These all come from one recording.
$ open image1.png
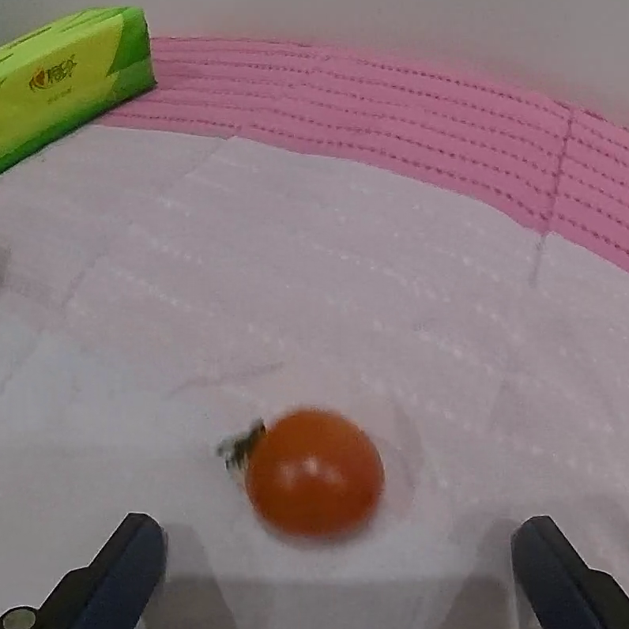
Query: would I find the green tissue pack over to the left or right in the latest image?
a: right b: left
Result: b: left
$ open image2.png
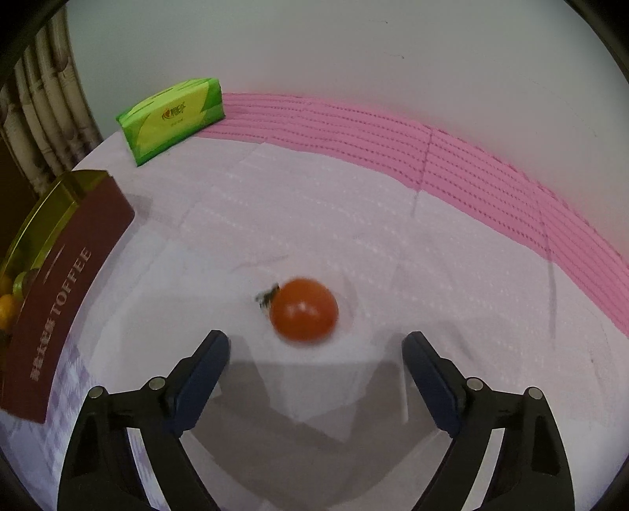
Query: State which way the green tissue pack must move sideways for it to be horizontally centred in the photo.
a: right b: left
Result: a: right
